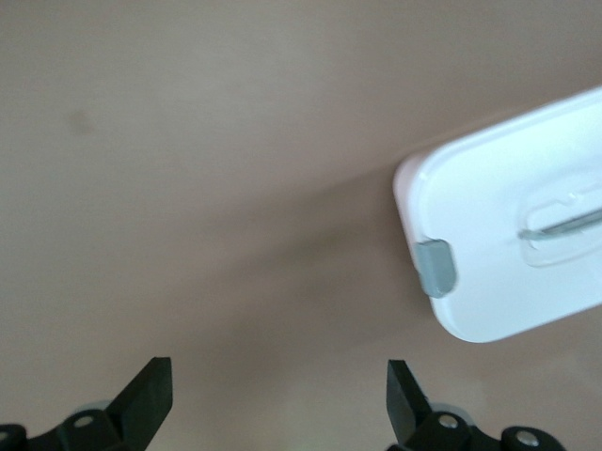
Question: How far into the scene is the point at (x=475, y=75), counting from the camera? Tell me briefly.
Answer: Looking through the camera, the point at (x=475, y=75) is about 477 millimetres away.

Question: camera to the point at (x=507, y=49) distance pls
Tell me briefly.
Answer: Measured from the camera, the point at (x=507, y=49) is 472 millimetres away.

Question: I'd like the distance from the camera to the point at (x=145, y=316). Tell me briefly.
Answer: The point at (x=145, y=316) appears at a camera distance of 528 millimetres.

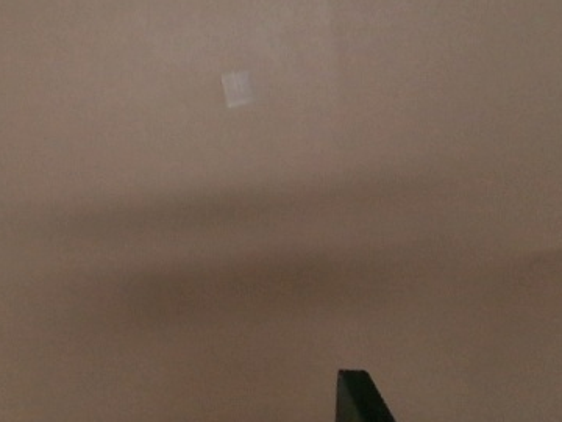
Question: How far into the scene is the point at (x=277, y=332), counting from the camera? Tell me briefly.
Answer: Looking through the camera, the point at (x=277, y=332) is about 543 millimetres away.

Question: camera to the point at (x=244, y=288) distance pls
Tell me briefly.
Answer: Measured from the camera, the point at (x=244, y=288) is 533 millimetres away.

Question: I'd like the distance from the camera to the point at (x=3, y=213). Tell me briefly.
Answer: The point at (x=3, y=213) appears at a camera distance of 502 millimetres.

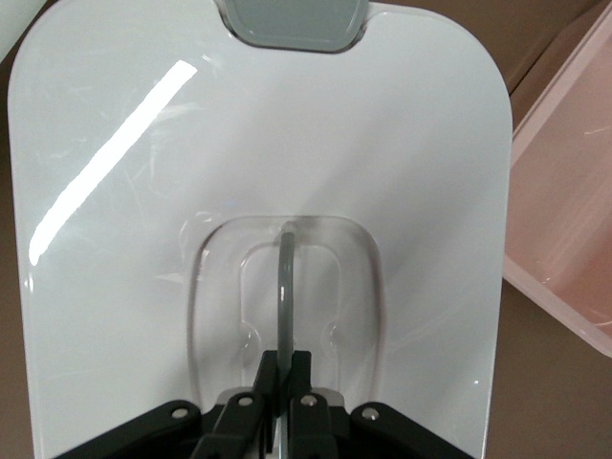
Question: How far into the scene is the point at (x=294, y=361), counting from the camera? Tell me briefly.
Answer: Looking through the camera, the point at (x=294, y=361) is about 148 millimetres away.

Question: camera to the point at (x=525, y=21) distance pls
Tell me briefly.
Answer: Measured from the camera, the point at (x=525, y=21) is 401 millimetres away.

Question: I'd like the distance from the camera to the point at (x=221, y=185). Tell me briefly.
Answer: The point at (x=221, y=185) appears at a camera distance of 175 millimetres.

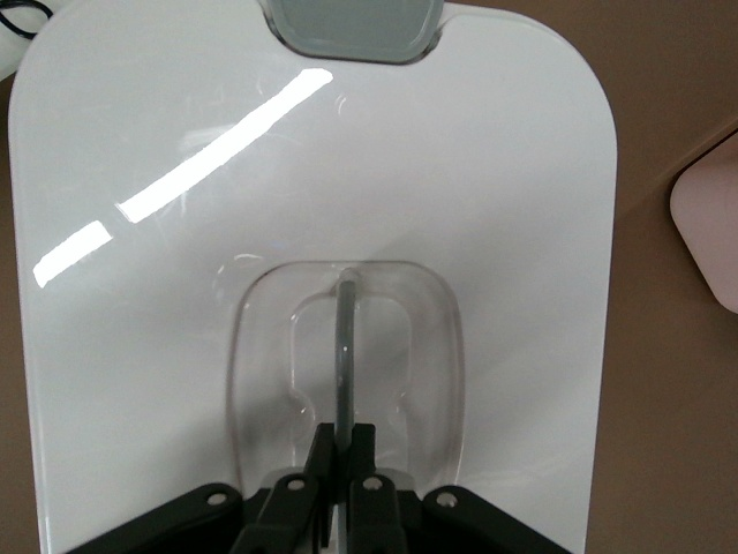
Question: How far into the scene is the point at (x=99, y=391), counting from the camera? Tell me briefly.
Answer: Looking through the camera, the point at (x=99, y=391) is about 166 millimetres away.

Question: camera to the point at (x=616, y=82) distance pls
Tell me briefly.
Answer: Measured from the camera, the point at (x=616, y=82) is 467 millimetres away.

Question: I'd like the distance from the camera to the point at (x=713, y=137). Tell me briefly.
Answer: The point at (x=713, y=137) appears at a camera distance of 490 millimetres.

